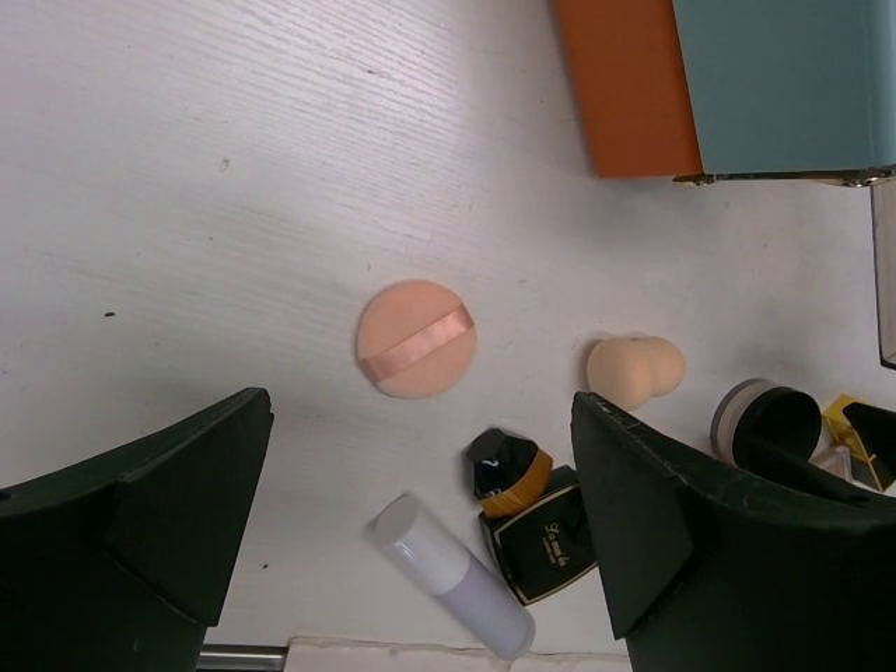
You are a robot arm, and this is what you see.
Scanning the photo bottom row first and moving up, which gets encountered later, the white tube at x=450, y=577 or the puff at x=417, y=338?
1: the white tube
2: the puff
2
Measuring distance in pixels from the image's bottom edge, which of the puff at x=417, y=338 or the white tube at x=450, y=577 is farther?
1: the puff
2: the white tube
1
